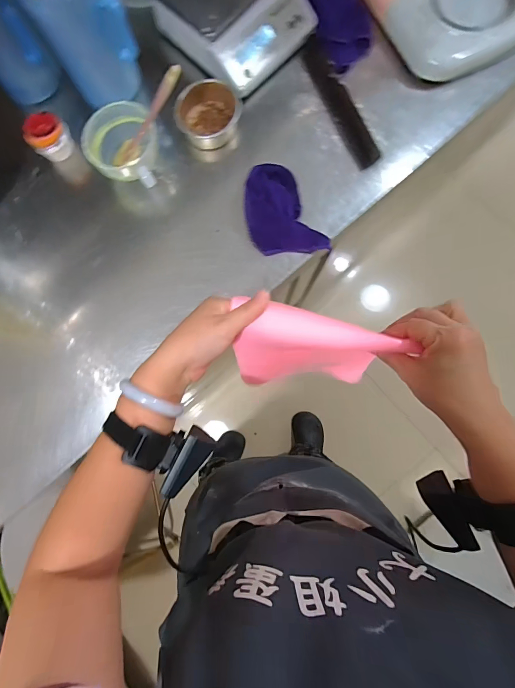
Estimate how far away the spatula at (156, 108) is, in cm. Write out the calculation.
Edges: (180, 66), (119, 166)
Actual span ≈ 19.8 cm
Span in the image = √((180 − 119)² + (166 − 66)²) = 117 px
Focal length ≈ 330 px
Depth = focal length × actual span / span in the image = 330 × 19.8 / 117 = 55.8 cm
